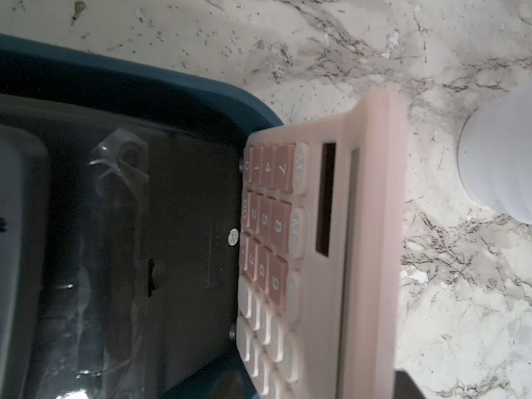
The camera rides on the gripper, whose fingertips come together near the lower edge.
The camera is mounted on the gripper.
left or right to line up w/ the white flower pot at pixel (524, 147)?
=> right
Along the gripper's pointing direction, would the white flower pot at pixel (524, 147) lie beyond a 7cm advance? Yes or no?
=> yes
